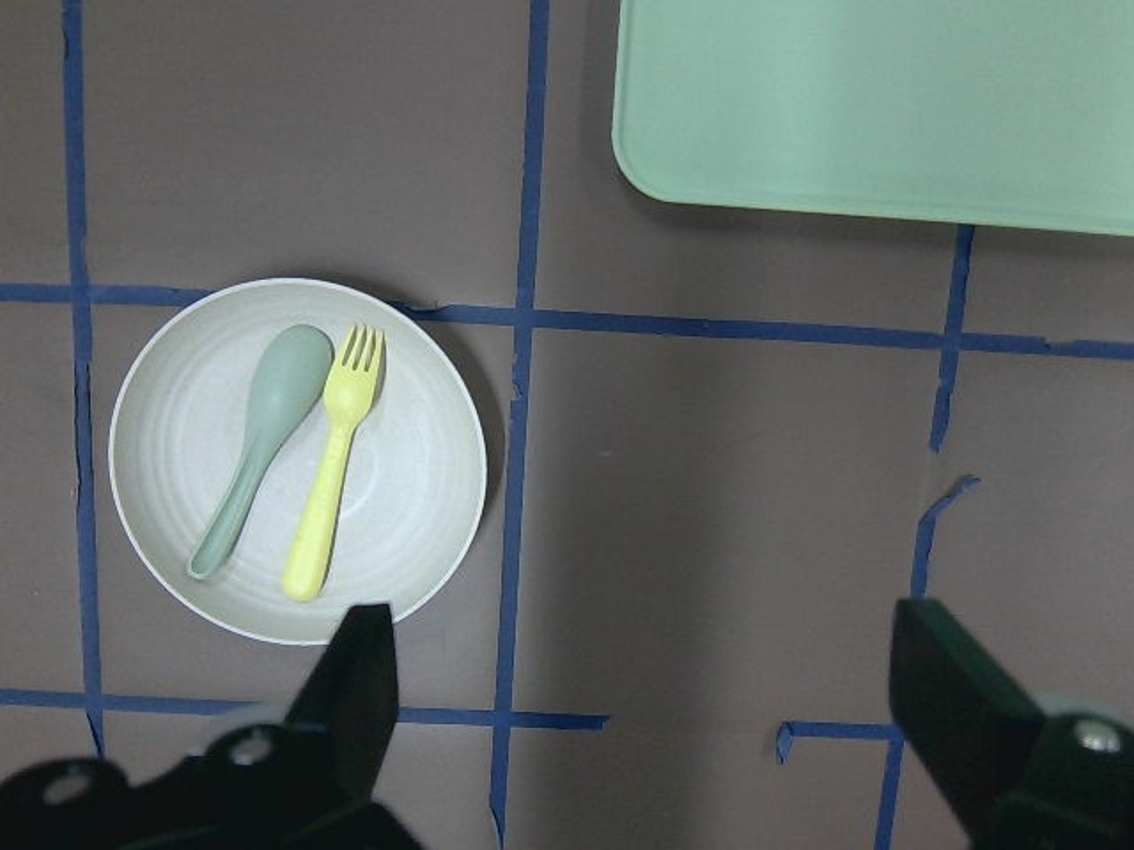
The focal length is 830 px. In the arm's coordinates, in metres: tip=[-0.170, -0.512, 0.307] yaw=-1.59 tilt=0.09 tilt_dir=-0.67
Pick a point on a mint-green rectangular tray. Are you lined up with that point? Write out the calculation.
Mint-green rectangular tray: at (934, 110)
Spot straight below the gripper: (585, 417)
Offset right in the image: about 0.187 m
Offset up in the image: about 0.161 m
Image right, in the arm's axes = (cos(yaw), sin(yaw)) = (cos(-1.59), sin(-1.59)) = (-0.019, -1.000)
Image up, in the arm's axes = (-sin(yaw), cos(yaw)) = (1.000, -0.019)
Move = offset right * image right + offset up * image up = 0.187 * (-0.019, -1.000) + 0.161 * (1.000, -0.019) = (0.157, -0.190) m
Target = tip + move = (-0.170, -0.512) + (0.157, -0.190) = (-0.013, -0.702) m
Distance to move = sqrt(0.157^2 + (-0.190)^2) = 0.246 m
Lined up (within 0.02 m)? 0.246 >= 0.02, so no
